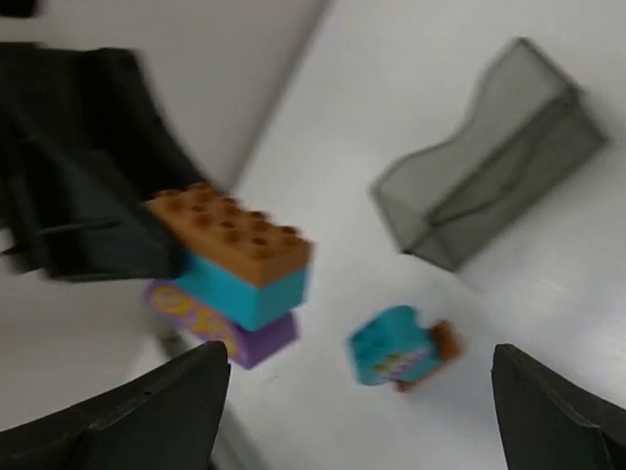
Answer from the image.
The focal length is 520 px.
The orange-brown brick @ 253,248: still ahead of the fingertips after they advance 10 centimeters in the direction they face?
no
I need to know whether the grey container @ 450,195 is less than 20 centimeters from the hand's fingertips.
no
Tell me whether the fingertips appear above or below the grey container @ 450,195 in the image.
below
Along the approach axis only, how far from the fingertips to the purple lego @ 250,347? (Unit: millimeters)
around 29 millimeters
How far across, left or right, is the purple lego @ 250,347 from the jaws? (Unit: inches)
1.7 inches to the left
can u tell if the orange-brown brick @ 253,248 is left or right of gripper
left
